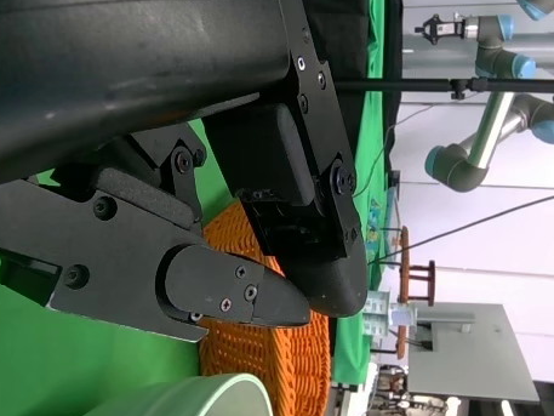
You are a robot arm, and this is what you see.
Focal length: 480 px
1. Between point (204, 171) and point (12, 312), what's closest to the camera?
point (12, 312)
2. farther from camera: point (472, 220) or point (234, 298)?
point (472, 220)
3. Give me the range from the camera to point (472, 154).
152cm
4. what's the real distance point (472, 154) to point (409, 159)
64cm
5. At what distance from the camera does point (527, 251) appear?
210cm
